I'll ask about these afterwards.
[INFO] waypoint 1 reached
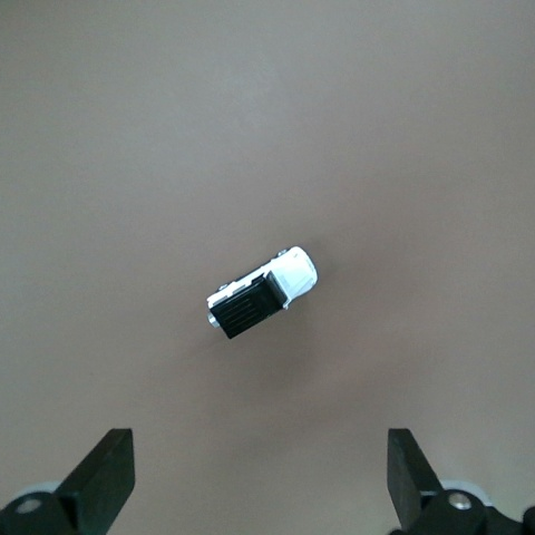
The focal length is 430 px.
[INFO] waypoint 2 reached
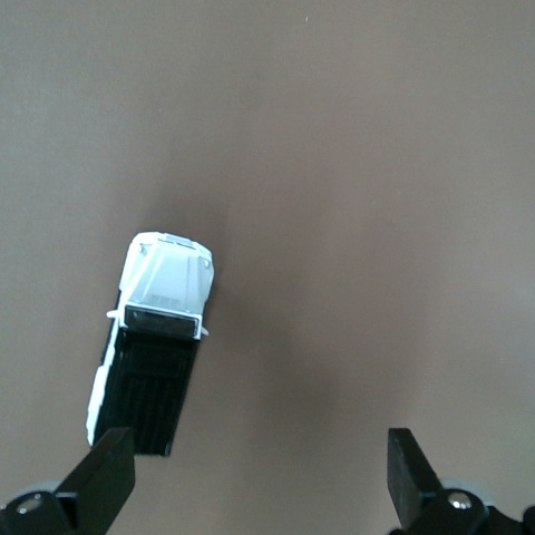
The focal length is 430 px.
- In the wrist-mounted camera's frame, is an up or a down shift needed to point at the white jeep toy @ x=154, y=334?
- up
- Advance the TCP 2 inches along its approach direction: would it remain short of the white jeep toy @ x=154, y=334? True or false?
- true
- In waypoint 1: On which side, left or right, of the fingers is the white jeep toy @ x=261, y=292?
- left
